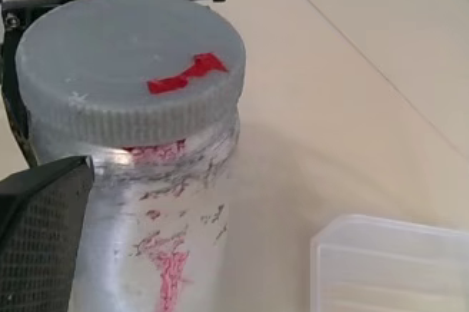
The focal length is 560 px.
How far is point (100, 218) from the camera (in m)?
0.12
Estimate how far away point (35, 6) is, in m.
0.18
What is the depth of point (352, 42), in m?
0.53
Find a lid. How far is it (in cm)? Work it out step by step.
Location: (132, 70)
Opposite edges: (19, 70), (243, 70)
Apparent size = 243 - 19 = 224 px
Actual size ≈ 4.7 cm
Depth = focal length · actual size / apparent size = 560 · 4.7 / 224 = 11.8 cm
